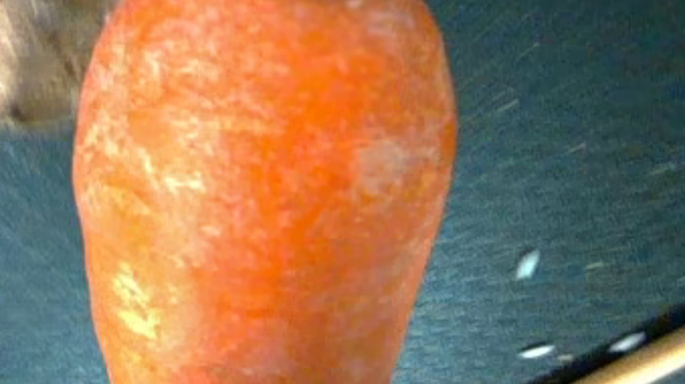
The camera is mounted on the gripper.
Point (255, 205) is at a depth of 57 mm.
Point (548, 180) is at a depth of 143 mm.
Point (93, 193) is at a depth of 62 mm.
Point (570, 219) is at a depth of 149 mm.
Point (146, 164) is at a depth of 58 mm.
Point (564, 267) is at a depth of 154 mm.
